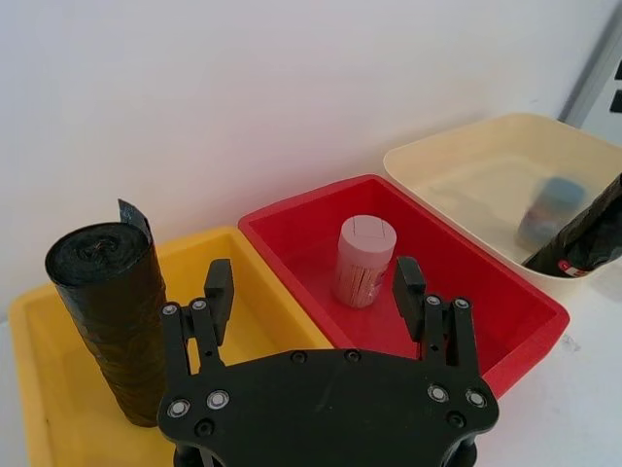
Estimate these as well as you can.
How far is the spot at x=202, y=444 from the bag at x=583, y=238? 37.1 cm
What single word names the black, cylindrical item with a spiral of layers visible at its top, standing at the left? Roll
Estimate the true distance between the spot at x=330, y=156 and the spot at x=152, y=129. 22.1 cm
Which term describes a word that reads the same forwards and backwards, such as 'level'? A palindrome
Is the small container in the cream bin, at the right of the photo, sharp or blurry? Blurry
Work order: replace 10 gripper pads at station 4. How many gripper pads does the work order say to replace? The work order says to replace 10 gripper pads.
Depth reading at the bag at x=583, y=238? 34.1 cm
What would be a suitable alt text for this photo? A black two-fingered gripper hovers over yellow, red and cream bins holding a few household items.
